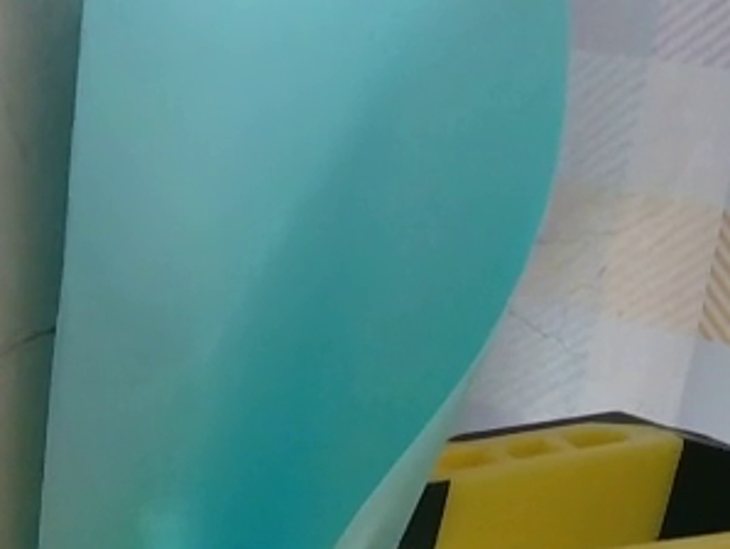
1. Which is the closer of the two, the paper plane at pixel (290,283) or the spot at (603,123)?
The paper plane at pixel (290,283).
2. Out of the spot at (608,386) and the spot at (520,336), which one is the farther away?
The spot at (608,386).
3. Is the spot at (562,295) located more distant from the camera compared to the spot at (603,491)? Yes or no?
Yes.
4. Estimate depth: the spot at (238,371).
11 cm.
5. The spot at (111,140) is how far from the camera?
9 cm.
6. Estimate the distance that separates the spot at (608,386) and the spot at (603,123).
13 cm.
